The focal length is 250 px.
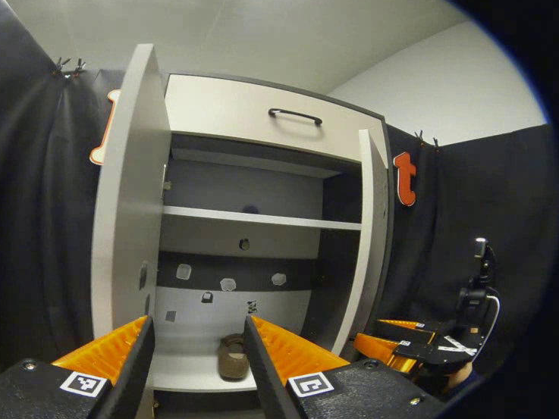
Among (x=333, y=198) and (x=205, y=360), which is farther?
(x=333, y=198)

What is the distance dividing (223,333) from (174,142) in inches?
24.69

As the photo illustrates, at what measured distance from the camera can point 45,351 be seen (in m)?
0.326

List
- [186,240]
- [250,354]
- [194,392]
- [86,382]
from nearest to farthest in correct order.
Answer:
[86,382] < [250,354] < [194,392] < [186,240]

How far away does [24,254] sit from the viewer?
34.2cm

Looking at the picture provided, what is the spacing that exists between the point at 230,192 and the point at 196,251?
0.211m

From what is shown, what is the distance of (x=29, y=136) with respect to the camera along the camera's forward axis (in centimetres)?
35.7

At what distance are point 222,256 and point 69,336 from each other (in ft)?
1.881

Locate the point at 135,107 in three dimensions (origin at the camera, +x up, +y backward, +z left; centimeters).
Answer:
(8.4, -13.3, 9.4)

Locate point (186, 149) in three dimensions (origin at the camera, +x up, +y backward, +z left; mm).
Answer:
(138, -442, 178)

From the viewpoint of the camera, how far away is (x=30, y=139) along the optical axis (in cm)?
36.3

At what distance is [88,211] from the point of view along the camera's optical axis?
1.671ft

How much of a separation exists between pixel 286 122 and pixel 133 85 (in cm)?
33.4

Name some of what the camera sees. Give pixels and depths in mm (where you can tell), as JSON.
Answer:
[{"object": "black handle", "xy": [295, 115], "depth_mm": 444}, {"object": "shoe cabinet", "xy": [262, 163]}, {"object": "white bottom shelf", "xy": [186, 371], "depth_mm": 436}]

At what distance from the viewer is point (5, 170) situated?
11.10 inches

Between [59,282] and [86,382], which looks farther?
[59,282]

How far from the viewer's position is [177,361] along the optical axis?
472 millimetres

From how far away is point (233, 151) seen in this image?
0.460 meters
